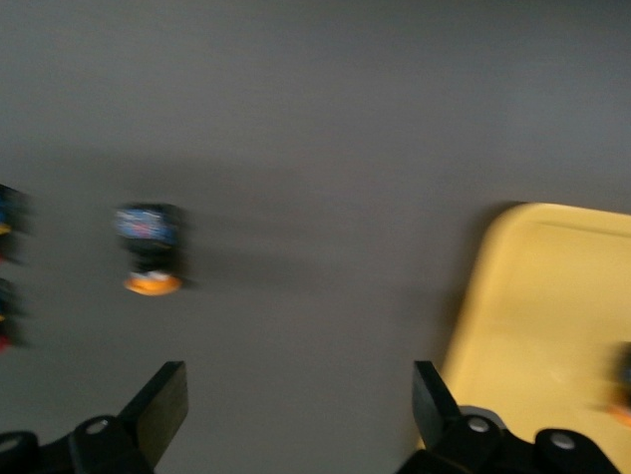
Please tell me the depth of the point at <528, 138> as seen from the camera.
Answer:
about 309 millimeters
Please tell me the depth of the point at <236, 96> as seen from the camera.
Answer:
about 316 millimeters
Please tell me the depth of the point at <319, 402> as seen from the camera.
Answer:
about 412 millimeters
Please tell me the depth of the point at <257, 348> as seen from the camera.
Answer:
about 395 millimeters
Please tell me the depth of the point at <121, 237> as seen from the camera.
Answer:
about 366 millimeters
